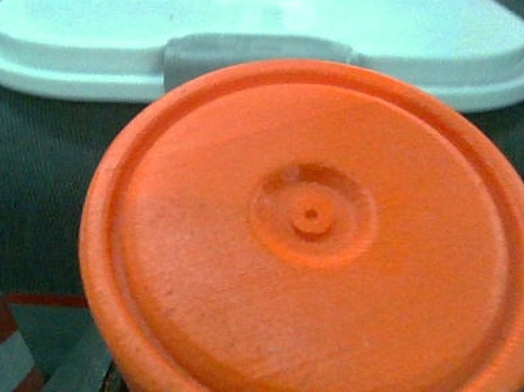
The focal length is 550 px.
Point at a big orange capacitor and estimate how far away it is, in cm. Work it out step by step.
Position in the image: (321, 267)
Edge pixels: (121, 373), (513, 170)
Size in the image = √((513 - 121)² + (373 - 170)²) = 441 px
True size ≈ 5.0 cm
Distance = focal length × true size / size in the image = 550 × 5.0 / 441 = 6.2 cm
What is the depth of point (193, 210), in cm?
6.1
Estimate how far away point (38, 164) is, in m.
0.171
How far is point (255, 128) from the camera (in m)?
0.065
